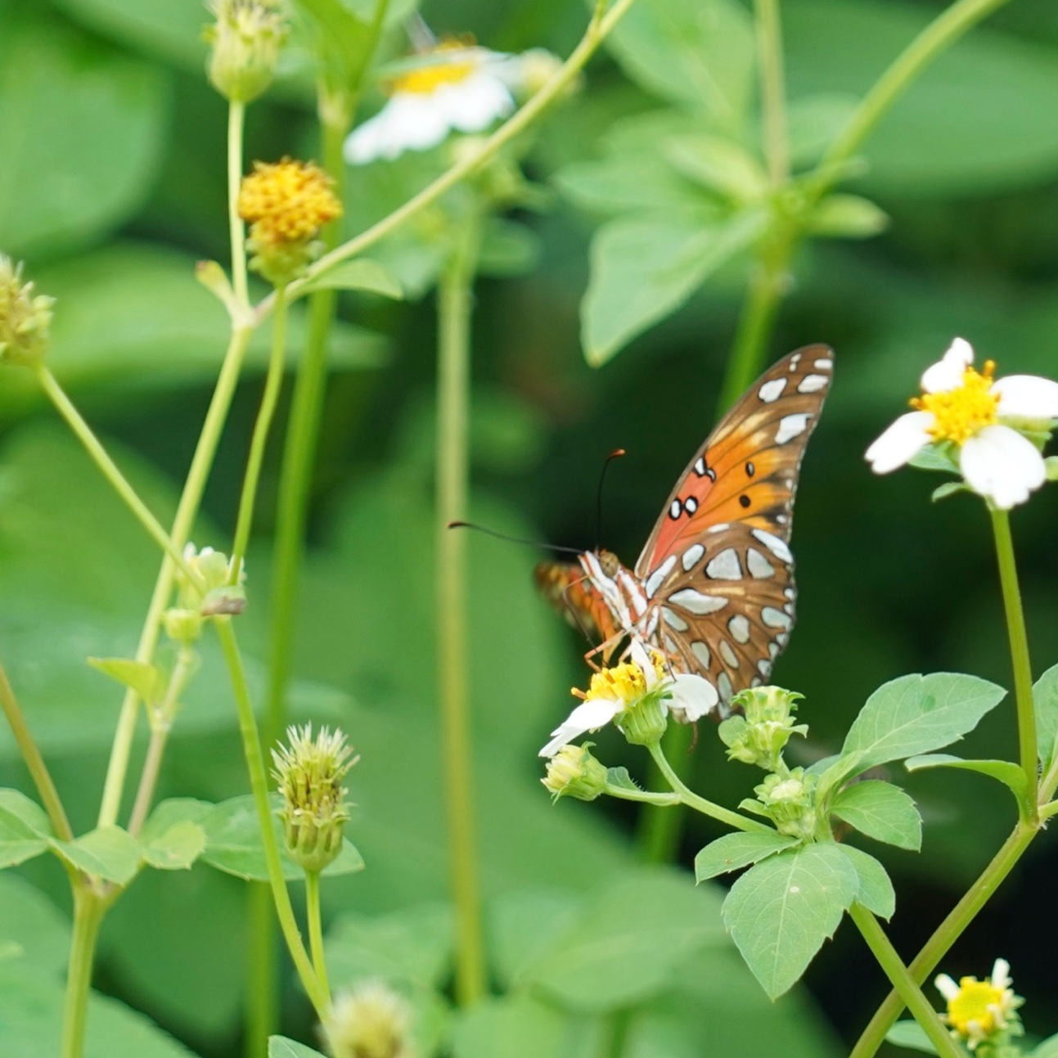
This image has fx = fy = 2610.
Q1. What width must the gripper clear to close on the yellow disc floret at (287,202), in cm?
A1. 1.2

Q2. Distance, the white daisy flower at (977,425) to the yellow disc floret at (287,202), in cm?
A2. 8.6

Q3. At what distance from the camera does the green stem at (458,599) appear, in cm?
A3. 41.7

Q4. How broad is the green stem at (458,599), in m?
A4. 0.004

